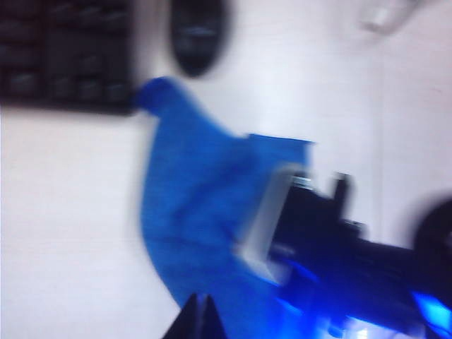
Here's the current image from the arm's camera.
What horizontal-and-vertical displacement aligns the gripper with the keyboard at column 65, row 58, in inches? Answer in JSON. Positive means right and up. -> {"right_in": -5.0, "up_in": 1.3}
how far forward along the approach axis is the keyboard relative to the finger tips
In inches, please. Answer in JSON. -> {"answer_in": 8.1}
